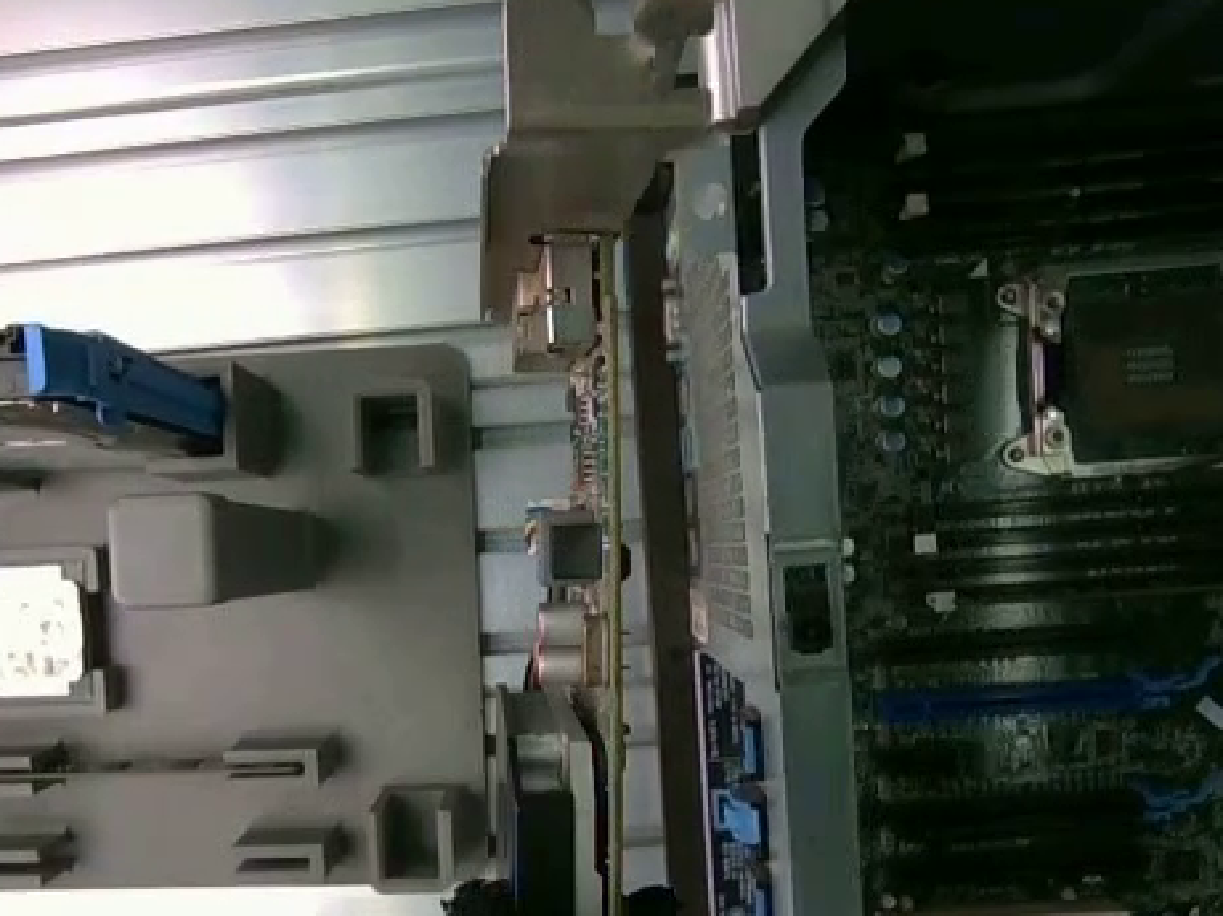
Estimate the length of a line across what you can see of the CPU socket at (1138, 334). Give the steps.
Actual size ≈ 7.4 cm
Edge pixels: (1134, 261), (1147, 471)
Apparent size = √((1147 − 1134)² + (471 − 261)²) = 210 px
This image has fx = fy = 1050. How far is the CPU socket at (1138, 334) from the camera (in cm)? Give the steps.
Depth = focal length × actual size / apparent size = 1050 × 7.4 / 210 = 37.0 cm
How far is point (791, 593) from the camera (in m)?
0.234
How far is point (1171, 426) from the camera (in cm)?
36.6
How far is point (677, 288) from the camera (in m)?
0.360
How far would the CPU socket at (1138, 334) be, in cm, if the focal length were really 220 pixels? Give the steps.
Depth = focal length × actual size / apparent size = 220 × 7.4 / 210 = 7.8 cm
